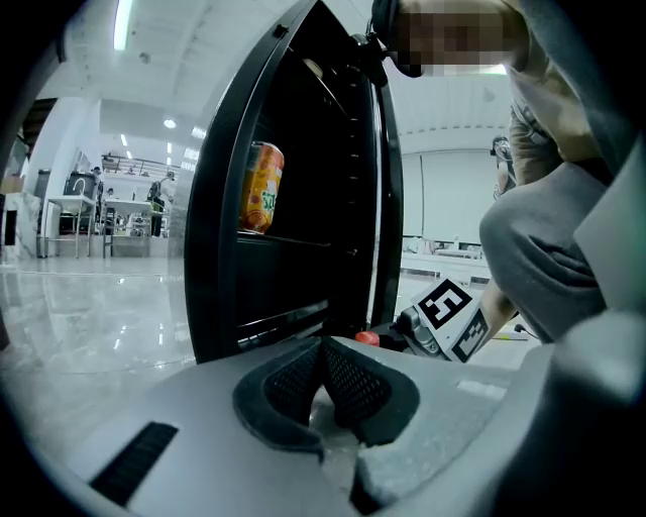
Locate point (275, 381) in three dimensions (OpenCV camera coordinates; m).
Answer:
(-0.022, 0.058, 0.061)

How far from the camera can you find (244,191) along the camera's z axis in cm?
15.1

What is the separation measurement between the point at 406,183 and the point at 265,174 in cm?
391.7

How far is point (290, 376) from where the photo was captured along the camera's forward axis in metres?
0.070

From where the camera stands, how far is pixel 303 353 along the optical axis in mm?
80

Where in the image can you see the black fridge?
(293, 273)

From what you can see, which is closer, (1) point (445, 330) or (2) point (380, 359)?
(2) point (380, 359)

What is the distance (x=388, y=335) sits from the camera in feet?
0.638

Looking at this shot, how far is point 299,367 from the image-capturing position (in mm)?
77

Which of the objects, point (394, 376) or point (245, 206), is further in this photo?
point (245, 206)

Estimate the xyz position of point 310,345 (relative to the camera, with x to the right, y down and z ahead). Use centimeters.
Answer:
(-0.7, 5.4, 8.9)

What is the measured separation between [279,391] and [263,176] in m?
0.191

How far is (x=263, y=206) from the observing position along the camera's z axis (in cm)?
16.0

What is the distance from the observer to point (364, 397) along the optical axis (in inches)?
2.44

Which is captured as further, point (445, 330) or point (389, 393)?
point (445, 330)

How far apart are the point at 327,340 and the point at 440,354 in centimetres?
13.2

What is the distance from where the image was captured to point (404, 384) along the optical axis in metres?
0.050
